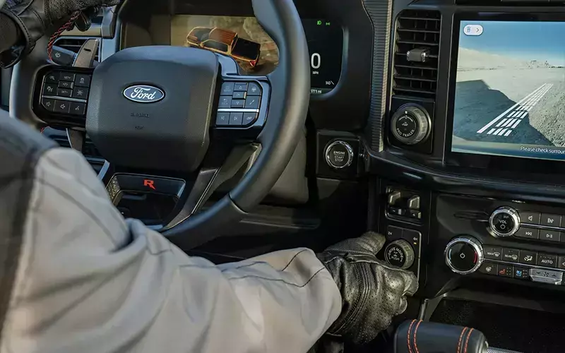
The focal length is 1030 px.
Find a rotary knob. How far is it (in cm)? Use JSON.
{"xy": [411, 124], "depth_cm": 144.0}
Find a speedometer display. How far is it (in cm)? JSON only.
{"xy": [261, 44], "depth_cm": 166.0}
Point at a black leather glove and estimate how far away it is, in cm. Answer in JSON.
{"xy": [366, 287], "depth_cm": 136.6}
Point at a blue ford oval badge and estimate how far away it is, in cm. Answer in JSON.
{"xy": [143, 94], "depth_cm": 142.0}
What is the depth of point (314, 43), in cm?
155.3
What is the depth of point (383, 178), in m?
1.51
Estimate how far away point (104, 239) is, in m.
0.96
